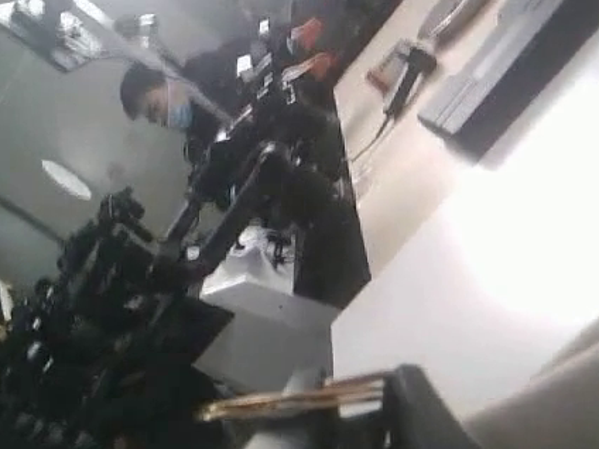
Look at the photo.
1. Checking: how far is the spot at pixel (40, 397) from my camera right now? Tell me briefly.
The spot at pixel (40, 397) sits about 1.58 meters away.
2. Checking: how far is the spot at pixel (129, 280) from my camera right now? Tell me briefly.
The spot at pixel (129, 280) sits about 1.39 meters away.
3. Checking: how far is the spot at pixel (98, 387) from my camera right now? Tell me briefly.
The spot at pixel (98, 387) sits about 1.58 meters away.
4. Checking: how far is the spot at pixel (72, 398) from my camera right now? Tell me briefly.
The spot at pixel (72, 398) sits about 1.59 meters away.
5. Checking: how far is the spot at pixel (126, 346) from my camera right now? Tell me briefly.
The spot at pixel (126, 346) sits about 1.59 meters away.
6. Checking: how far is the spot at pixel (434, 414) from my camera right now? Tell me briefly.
The spot at pixel (434, 414) sits about 0.09 meters away.
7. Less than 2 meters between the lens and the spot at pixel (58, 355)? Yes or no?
yes
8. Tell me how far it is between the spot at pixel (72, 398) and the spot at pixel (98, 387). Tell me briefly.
Just about 0.06 meters.
